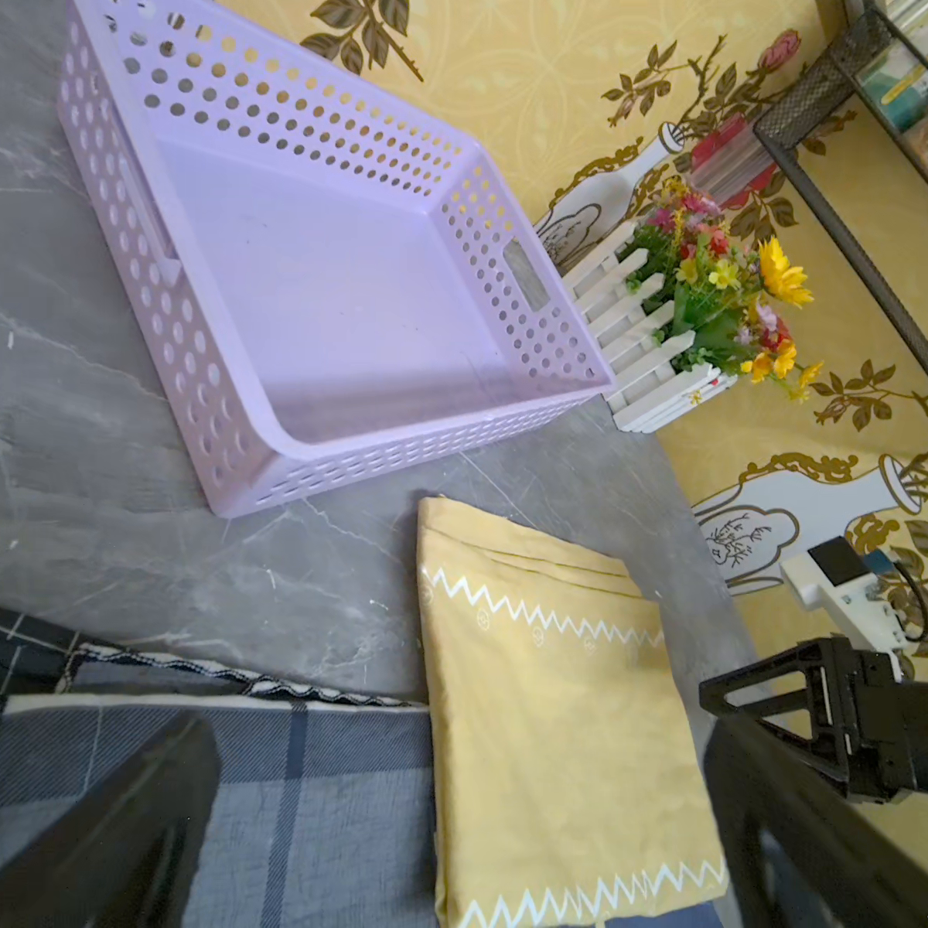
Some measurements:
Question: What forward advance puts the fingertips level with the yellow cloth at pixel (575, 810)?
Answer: 11.1 cm.

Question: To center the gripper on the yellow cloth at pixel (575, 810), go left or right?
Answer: Right.

